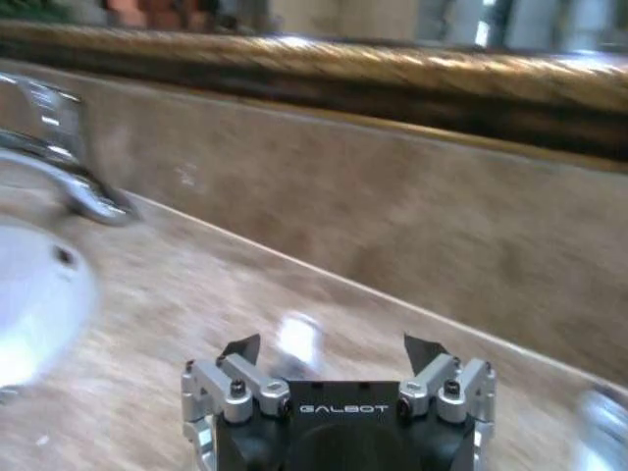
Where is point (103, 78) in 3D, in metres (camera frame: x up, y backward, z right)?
(0.177, -0.459, -0.307)

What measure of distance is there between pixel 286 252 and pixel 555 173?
26.2cm

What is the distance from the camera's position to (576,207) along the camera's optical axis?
0.791ft

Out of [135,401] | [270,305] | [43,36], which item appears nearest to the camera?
[135,401]

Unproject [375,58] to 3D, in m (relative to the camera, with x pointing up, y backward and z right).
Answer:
(0.119, -0.277, 0.052)

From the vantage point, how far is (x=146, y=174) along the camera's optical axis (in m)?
0.46

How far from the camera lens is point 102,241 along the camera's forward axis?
365mm

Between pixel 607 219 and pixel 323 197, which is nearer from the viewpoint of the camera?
pixel 607 219

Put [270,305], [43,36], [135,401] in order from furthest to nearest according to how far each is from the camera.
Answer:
[43,36] > [270,305] > [135,401]

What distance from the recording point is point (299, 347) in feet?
0.84

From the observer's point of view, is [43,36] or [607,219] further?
[43,36]

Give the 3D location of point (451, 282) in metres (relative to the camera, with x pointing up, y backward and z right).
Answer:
(-0.029, -0.294, 0.127)

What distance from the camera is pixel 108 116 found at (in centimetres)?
47.6

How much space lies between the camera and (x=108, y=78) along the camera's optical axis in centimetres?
45.5

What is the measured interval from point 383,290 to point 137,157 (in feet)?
1.25

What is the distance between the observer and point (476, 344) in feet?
0.91

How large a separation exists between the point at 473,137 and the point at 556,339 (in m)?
0.14

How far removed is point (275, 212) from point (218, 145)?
9.9 cm

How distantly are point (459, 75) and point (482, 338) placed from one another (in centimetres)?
17.2

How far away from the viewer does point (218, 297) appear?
0.30 metres

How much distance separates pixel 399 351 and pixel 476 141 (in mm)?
147

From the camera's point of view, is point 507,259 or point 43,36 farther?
point 43,36

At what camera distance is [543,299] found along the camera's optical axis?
26.2 centimetres
